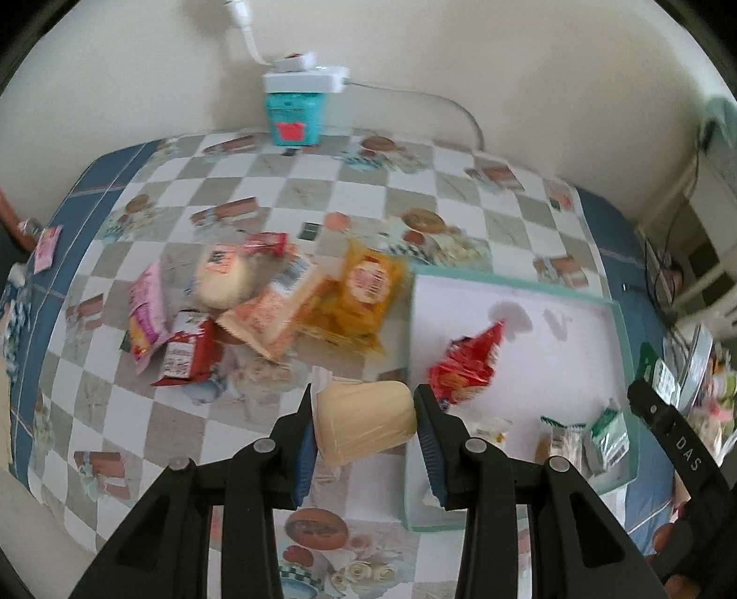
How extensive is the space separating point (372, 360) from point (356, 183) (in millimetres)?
229

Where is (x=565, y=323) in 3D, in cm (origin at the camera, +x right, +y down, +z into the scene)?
(23.1, 2.4, 28.1)

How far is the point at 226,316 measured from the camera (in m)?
0.216

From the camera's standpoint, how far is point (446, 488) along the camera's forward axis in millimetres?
62

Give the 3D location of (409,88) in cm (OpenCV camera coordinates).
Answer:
(6.3, -32.2, 35.0)

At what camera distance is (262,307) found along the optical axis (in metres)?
0.217

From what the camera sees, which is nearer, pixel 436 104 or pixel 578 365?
pixel 578 365

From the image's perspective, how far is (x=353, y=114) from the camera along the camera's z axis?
40.0 cm

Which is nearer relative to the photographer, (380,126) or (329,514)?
(329,514)

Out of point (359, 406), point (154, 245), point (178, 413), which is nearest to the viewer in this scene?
point (359, 406)

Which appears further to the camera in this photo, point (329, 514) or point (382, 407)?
point (329, 514)

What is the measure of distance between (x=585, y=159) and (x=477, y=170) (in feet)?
0.826

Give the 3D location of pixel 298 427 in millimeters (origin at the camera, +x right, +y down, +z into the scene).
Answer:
(-22, 40, 83)

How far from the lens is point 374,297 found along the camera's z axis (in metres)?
0.231

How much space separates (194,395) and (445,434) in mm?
232

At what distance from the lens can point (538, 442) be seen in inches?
8.54

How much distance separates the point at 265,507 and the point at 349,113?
1.621 feet

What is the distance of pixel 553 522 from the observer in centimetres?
4.2

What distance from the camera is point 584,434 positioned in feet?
0.714

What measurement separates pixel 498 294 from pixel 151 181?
535 mm

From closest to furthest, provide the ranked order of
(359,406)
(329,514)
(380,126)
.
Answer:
(359,406)
(329,514)
(380,126)

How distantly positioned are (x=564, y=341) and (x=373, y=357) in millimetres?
220

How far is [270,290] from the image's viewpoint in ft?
0.733
